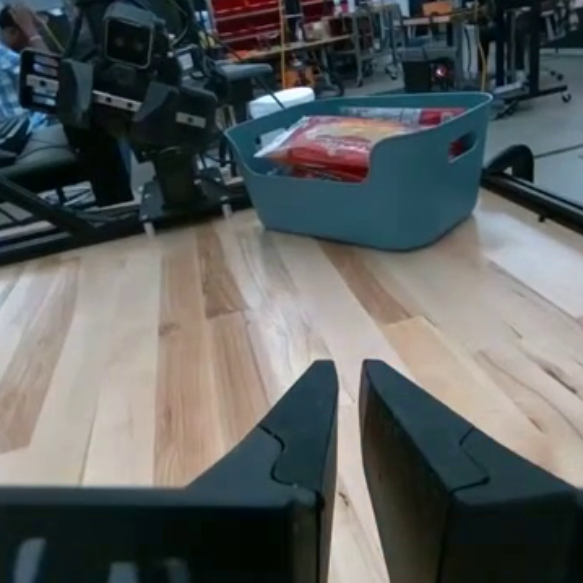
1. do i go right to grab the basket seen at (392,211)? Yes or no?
yes
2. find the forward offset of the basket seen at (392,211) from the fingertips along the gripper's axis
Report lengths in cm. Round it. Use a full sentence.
The forward offset of the basket seen at (392,211) from the gripper's fingertips along the gripper's axis is 41 centimeters.
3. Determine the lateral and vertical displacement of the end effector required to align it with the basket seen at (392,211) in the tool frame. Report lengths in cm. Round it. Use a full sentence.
To line the gripper up with the basket seen at (392,211) in its own frame, it should move 8 centimeters to the right and 5 centimeters down.
